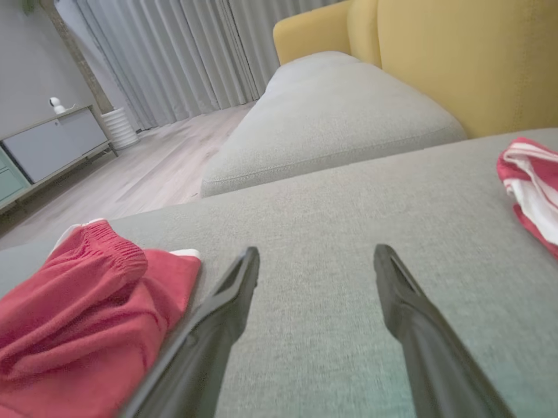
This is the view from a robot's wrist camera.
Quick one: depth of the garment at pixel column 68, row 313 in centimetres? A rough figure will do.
Roughly 17 cm
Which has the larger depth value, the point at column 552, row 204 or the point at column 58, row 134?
The point at column 58, row 134
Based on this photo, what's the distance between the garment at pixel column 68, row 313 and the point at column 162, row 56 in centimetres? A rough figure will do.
Roughly 390 cm
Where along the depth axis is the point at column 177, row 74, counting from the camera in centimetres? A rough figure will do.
Roughly 352 cm
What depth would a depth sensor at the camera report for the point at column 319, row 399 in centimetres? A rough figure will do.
Roughly 13 cm
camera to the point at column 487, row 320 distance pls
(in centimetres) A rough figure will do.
Roughly 14 cm
